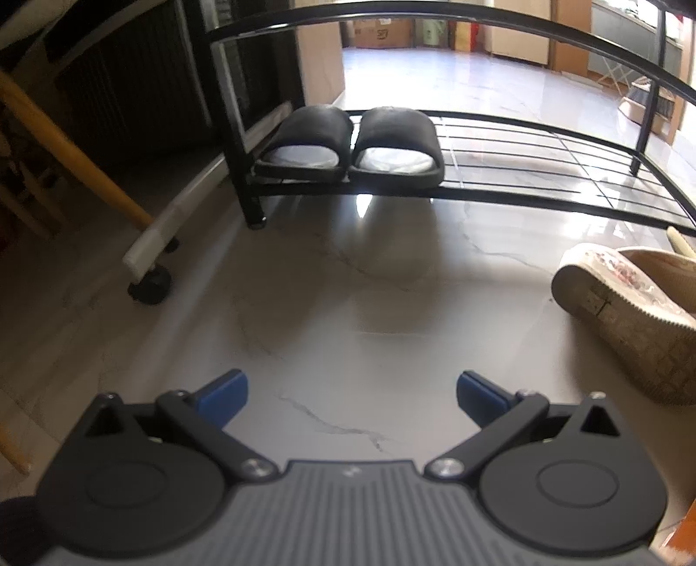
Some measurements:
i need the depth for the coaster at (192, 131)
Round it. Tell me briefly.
I can't tell, because I don't see any coaster.
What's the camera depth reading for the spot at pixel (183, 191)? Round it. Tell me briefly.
Along the camera's viewing axis, the spot at pixel (183, 191) is 0.35m out.
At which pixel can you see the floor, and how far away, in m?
(348, 305), 0.31m
